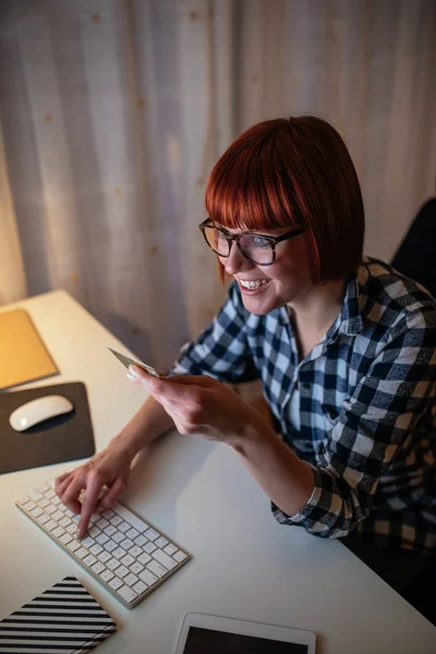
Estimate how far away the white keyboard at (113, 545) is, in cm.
76.9
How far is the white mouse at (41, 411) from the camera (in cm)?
102.2
